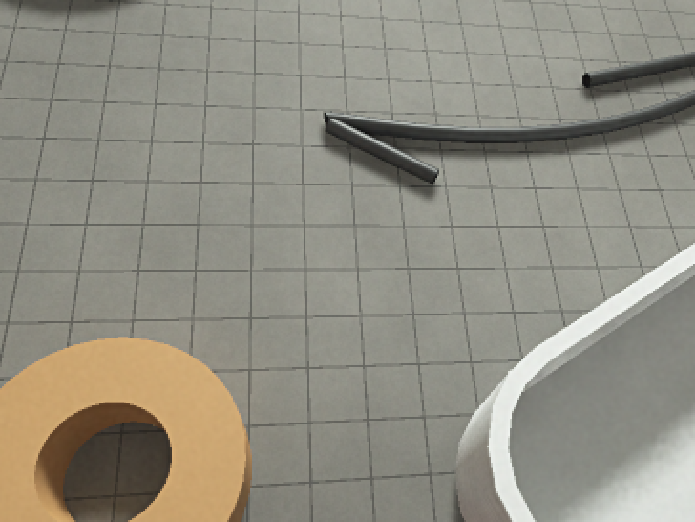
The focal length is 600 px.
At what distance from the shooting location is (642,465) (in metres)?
0.173

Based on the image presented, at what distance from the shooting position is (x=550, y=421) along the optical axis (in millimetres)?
180

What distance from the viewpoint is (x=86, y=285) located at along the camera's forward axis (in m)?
0.200

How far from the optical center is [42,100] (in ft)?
0.778

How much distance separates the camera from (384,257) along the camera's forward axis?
0.211 meters

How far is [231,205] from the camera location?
0.219 m

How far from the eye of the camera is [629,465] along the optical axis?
17.3 cm
